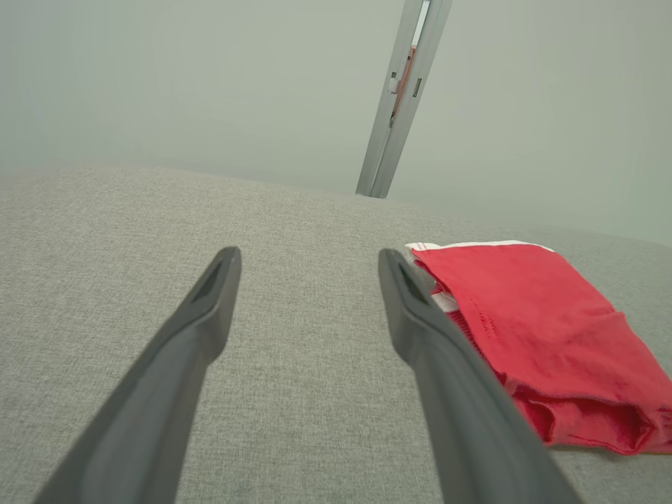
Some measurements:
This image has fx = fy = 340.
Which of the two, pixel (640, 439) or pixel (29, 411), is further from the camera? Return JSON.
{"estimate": "pixel (640, 439)"}
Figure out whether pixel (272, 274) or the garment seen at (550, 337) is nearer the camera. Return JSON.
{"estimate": "garment seen at (550, 337)"}
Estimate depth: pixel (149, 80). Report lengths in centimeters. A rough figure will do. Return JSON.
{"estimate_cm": 62}
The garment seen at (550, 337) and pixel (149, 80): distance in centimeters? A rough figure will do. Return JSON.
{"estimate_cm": 74}
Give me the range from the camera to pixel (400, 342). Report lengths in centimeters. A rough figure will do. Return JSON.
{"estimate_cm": 9}
